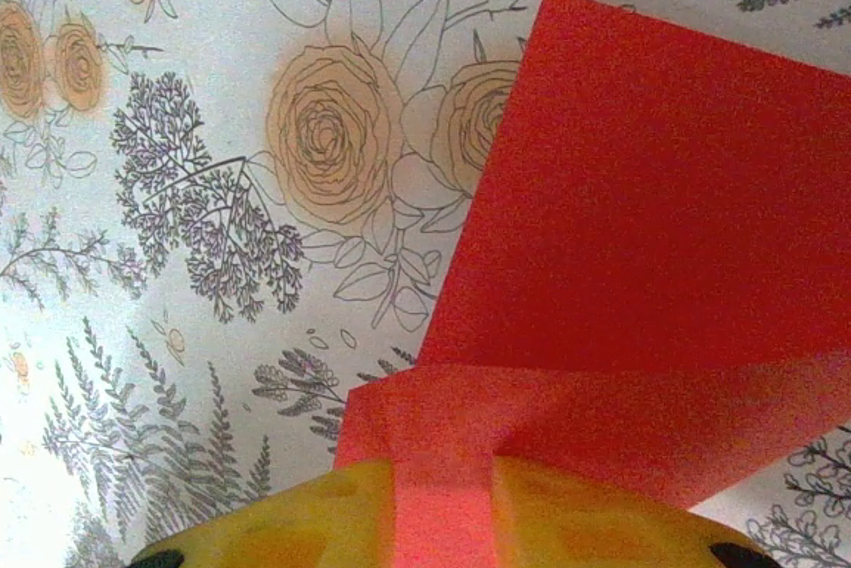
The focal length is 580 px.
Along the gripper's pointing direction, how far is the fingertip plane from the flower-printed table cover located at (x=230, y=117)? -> 8 cm
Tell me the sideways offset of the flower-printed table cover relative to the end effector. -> 5 cm to the left
